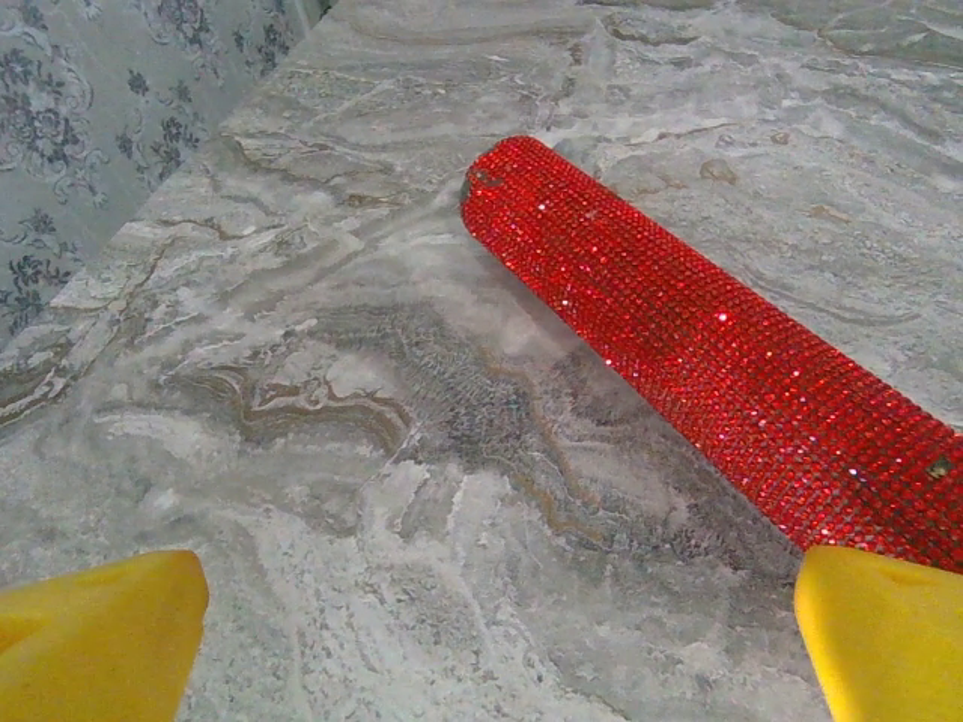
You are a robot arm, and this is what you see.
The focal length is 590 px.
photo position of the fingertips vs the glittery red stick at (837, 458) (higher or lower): lower
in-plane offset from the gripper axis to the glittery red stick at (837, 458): 6.8cm to the right / 0.4cm up
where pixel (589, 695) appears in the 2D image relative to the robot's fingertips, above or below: below
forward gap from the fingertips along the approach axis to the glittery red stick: 2.9cm
